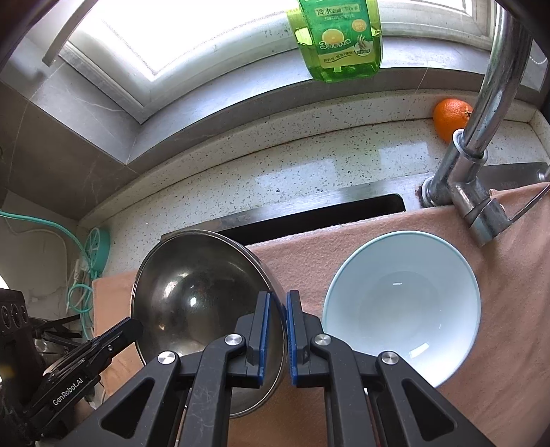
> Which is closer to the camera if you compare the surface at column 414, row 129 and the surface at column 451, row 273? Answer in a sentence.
The surface at column 451, row 273 is closest.
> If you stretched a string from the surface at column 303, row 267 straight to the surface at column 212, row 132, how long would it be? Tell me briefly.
225 millimeters or so.
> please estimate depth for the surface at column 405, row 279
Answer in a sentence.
That's 133 millimeters.
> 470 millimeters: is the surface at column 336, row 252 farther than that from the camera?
no
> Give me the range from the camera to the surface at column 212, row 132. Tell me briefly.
Maybe 284 millimeters.
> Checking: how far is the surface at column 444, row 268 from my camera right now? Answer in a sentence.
Its depth is about 113 millimeters.
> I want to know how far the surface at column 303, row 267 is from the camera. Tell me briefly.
199 millimeters from the camera.
